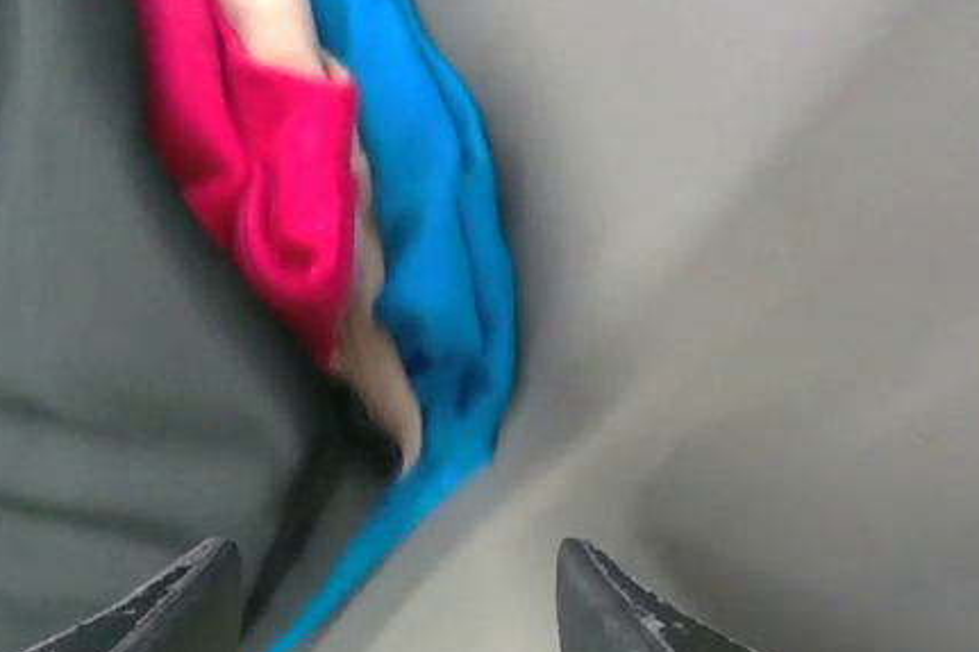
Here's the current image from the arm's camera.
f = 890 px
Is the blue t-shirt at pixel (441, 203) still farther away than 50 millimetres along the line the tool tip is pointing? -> Yes.
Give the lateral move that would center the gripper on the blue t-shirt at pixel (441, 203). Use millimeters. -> Right by 8 millimetres.
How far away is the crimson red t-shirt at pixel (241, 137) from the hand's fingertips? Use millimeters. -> 97 millimetres.
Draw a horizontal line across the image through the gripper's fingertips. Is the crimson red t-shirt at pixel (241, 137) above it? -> Yes.
